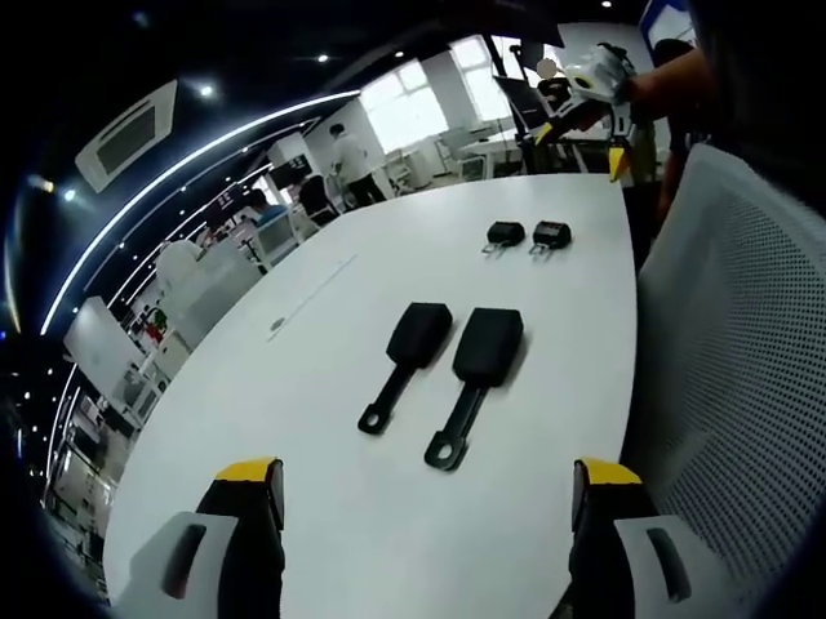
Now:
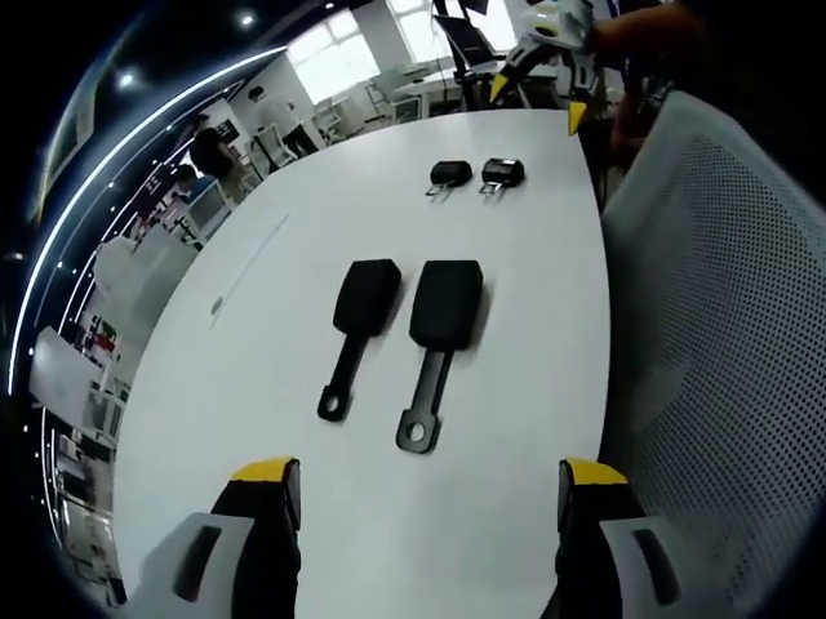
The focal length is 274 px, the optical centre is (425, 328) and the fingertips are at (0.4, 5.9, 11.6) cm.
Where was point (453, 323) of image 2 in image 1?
[492, 363]
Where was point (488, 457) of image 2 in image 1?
[507, 480]
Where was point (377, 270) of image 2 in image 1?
[432, 312]
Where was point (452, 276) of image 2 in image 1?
[495, 322]
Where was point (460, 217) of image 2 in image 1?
[510, 273]
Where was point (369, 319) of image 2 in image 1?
[419, 353]
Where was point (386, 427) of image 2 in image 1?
[418, 444]
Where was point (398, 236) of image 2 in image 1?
[452, 285]
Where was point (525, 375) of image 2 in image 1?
[551, 412]
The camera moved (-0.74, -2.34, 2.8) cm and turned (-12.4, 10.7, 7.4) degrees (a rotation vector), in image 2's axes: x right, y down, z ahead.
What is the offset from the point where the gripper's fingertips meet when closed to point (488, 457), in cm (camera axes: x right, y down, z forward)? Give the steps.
In image 1: (507, 480)
Lens distortion: too large to triangulate
Estimated depth ≈ 16.7 cm
Right of the camera ≈ 4.3 cm
Down from the camera ≈ 8.7 cm
Offset = (right, down, depth) − fingertips = (4.3, 8.7, 16.7) − (0.4, 5.9, 11.6) = (3.9, 2.8, 5.1) cm
Is that point where the fingertips would close? no
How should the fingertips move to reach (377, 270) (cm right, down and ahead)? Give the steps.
In image 1: (432, 312)
Lens distortion: small
With the camera's turn undone = (432, 312) rotated by (12.4, -10.7, -7.4) degrees = (373, 253)
Parallax in y = 253 − 270 = -17 px
Pixels from centre = 253 − 328 = -75 px
Depth = (focal length × move down − pixels from centre × move ahead) ÷ parallax = (274 × (-2.34) − (-75) × 2.8) ÷ (-17) = (-641.16 − (-210)) ÷ (-17) = -431.16 ÷ (-17) = 25.4 cm
Right of the camera ≈ -4.6 cm
Down from the camera ≈ -5.5 cm
Offset = (right, down, depth) − fingertips = (-4.6, -5.5, 25.4) − (0.4, 5.9, 11.6) = (-5.0, -11.4, 13.8) cm
Is that point where the fingertips would close? no
